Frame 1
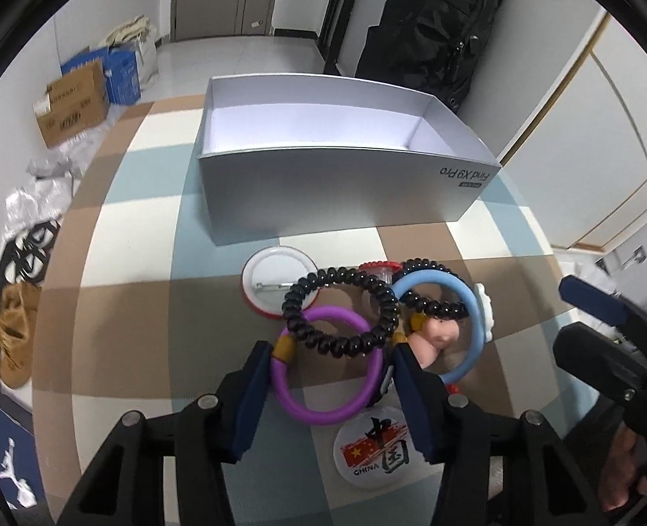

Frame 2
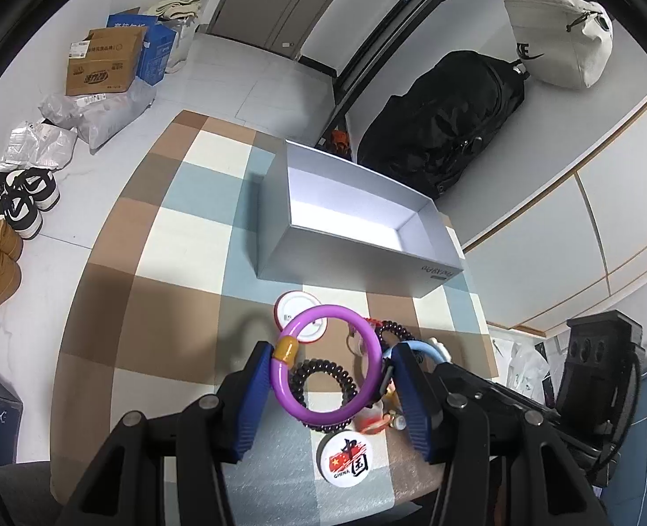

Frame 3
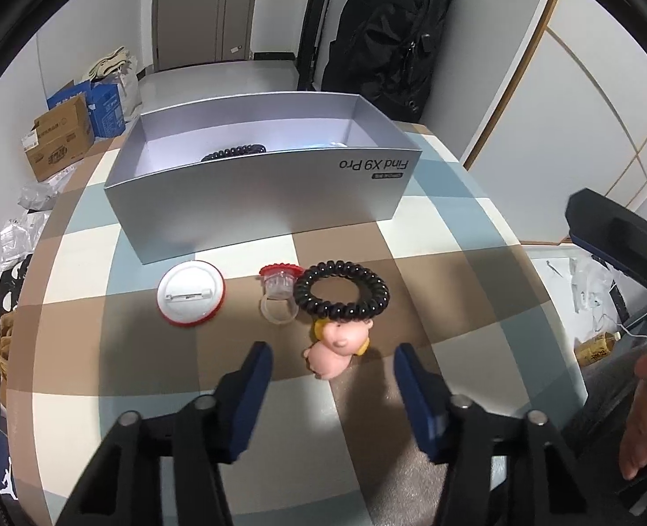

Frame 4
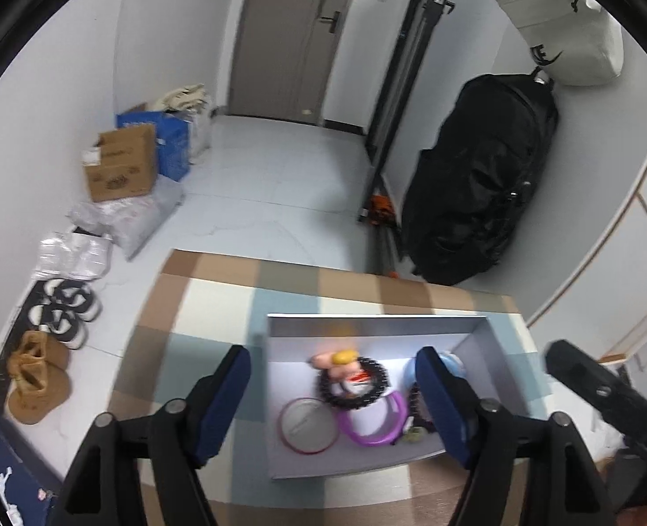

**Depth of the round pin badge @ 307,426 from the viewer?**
0.167 meters

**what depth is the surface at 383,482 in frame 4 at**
0.144 meters

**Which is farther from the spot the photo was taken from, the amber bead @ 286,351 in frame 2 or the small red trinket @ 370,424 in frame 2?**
the small red trinket

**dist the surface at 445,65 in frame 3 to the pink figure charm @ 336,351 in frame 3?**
0.538 meters

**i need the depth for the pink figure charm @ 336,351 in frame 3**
0.121 meters

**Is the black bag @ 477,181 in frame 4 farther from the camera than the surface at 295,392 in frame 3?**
yes

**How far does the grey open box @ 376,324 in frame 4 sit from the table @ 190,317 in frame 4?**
0.156 meters

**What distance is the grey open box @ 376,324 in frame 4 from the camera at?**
0.183 meters

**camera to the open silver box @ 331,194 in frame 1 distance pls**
0.139 meters

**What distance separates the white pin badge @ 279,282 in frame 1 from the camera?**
0.142 meters

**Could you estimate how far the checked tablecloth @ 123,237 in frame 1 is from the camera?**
0.136 meters

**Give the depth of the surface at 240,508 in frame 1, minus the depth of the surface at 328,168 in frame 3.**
-0.064 meters

